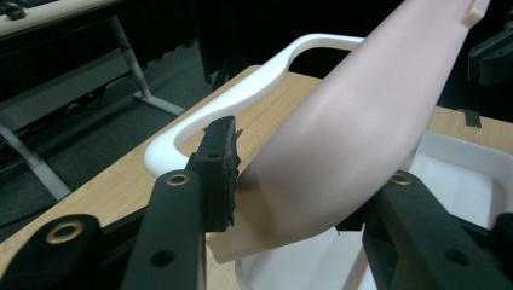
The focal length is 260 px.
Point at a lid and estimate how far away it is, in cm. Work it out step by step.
Location: (339, 120)
Edges: (313, 90), (394, 172)
Apparent size = sqrt((394 - 313)^2 + (172 - 90)^2) = 115 px
Real size: about 3.2 cm
Distance from the camera = focal length * real size / apparent size = 260 * 3.2 / 115 = 7.2 cm
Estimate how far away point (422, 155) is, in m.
0.261
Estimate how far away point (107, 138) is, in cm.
159.3
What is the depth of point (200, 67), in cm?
219.0
